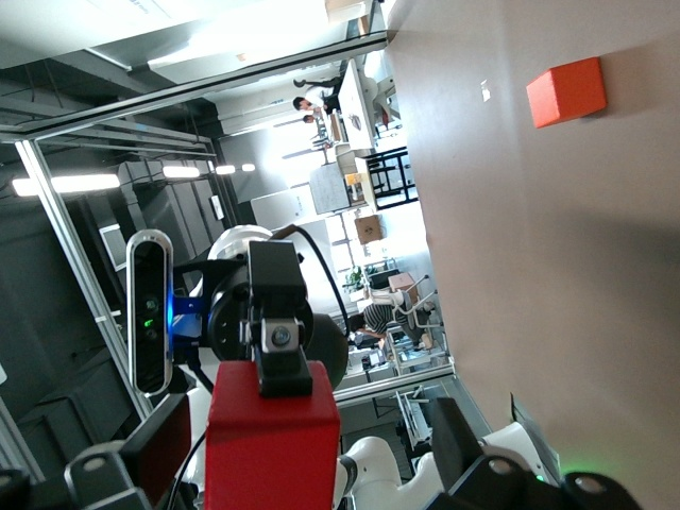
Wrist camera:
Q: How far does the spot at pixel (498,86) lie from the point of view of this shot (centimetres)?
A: approx. 60.6 centimetres
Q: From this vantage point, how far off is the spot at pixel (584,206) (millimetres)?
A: approx. 470 millimetres
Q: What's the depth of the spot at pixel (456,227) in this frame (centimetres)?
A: approx. 101.9 centimetres
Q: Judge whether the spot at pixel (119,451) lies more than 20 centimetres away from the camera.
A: nope
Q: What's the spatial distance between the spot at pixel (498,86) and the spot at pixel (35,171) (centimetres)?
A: approx. 144.4 centimetres
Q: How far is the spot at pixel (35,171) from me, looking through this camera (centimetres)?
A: approx. 134.1 centimetres
